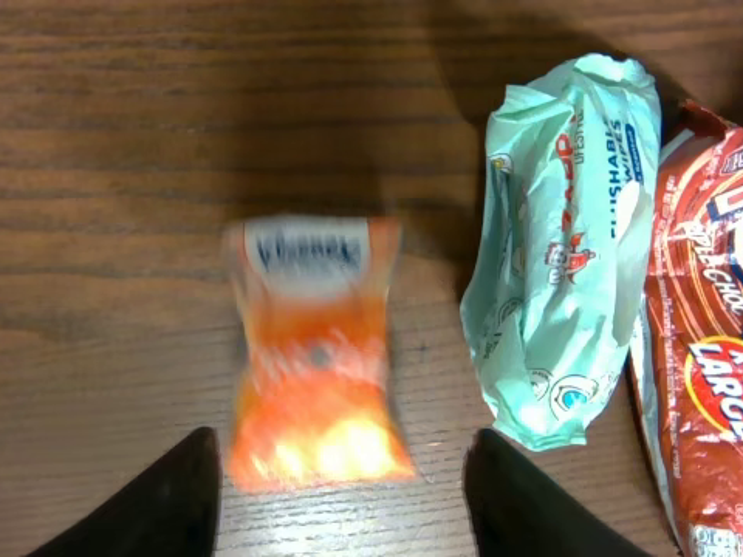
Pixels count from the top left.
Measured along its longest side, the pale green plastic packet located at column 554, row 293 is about 11.3 centimetres.
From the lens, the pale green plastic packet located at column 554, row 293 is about 13.5 centimetres away.
